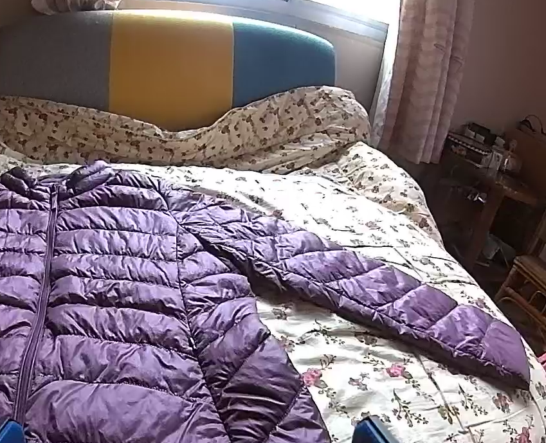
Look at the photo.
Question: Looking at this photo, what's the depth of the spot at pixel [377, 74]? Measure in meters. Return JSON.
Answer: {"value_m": 1.658}

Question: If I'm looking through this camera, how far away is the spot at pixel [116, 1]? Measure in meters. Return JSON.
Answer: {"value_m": 1.154}

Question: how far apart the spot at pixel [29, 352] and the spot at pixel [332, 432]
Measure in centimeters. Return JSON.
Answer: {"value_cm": 25.5}

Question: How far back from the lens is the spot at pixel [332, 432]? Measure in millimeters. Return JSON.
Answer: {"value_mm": 287}

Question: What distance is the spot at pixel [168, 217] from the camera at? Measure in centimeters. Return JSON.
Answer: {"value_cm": 51.7}

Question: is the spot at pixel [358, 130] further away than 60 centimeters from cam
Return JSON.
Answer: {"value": true}

